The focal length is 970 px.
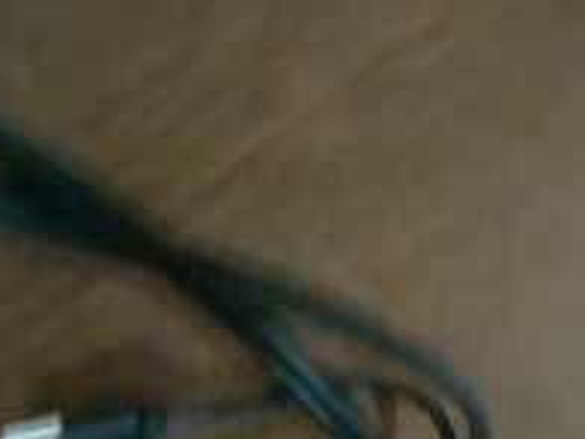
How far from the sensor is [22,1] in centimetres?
25.3

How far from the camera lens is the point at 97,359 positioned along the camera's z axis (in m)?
0.238

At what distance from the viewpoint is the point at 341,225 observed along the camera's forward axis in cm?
23.8

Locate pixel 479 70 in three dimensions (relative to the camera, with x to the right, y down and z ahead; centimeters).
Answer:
(4.6, -3.7, 24.1)

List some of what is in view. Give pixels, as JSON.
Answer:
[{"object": "cables", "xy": [341, 401]}]

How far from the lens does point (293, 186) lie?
240 mm

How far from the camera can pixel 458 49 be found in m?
0.243

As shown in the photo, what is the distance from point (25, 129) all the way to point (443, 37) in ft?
0.326

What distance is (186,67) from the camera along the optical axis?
0.247 metres

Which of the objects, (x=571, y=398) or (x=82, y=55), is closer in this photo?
(x=571, y=398)

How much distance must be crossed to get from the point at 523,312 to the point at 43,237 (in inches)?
4.42

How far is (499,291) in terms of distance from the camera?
232mm

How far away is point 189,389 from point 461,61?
4.02 inches

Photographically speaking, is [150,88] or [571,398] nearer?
[571,398]

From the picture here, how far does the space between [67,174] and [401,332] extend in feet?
0.278

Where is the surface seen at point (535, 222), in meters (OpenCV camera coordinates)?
(0.059, 0.000, 0.234)

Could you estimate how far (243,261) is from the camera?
9.39 inches
